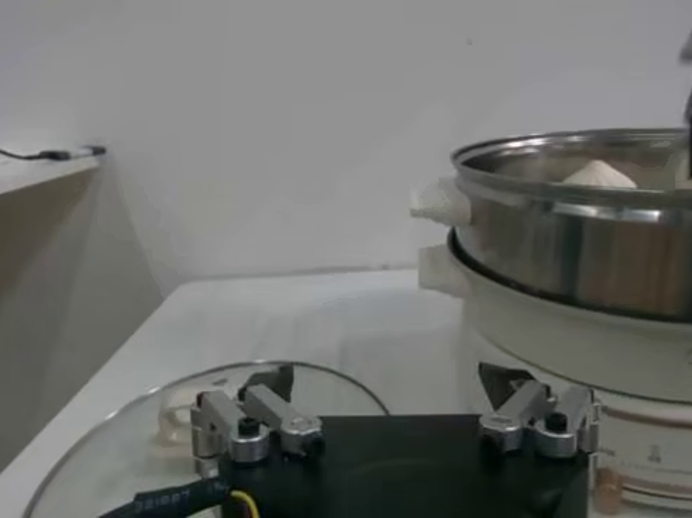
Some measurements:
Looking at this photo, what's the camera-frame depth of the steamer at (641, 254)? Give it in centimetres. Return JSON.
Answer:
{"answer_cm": 23.9}
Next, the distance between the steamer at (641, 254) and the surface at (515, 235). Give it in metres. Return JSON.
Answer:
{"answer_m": 0.073}
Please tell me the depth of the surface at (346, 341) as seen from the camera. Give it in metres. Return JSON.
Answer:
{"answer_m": 0.544}
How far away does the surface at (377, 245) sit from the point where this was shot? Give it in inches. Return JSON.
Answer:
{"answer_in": 28.8}
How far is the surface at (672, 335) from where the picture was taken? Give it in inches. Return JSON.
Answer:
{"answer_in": 9.7}
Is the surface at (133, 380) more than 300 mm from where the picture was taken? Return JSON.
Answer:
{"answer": true}
